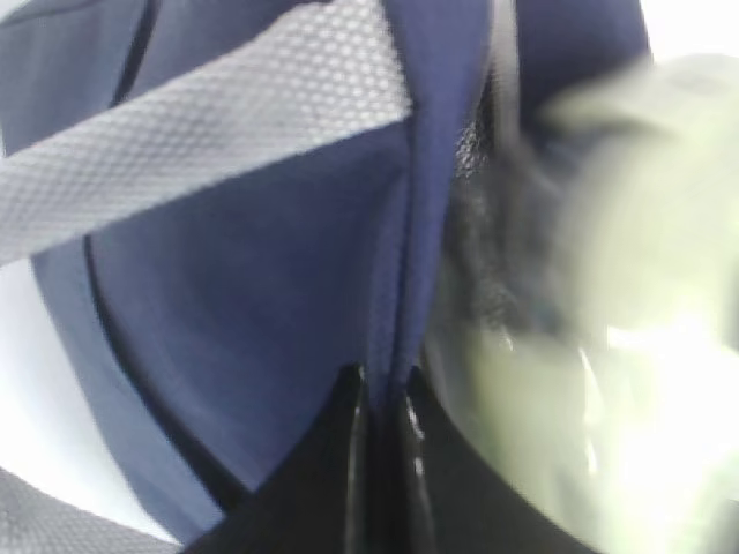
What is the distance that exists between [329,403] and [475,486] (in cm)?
3.2

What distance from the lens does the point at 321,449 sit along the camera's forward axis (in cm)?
8.4

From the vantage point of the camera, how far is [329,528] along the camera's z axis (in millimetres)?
65

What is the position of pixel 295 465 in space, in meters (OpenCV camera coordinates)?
(-0.010, 0.029, 0.080)

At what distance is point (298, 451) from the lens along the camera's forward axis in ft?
0.275

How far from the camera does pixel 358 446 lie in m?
0.087

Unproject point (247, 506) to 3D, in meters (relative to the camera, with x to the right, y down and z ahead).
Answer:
(-0.015, 0.031, 0.070)

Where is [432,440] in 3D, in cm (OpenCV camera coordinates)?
(1.0, 2.8, 8.7)

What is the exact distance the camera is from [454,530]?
0.064 meters

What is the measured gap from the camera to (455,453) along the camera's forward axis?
0.084 m

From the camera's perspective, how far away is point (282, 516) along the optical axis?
0.068 m

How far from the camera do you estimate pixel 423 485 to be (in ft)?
0.247

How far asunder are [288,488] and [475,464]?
2.6 centimetres

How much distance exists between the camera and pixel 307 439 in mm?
87
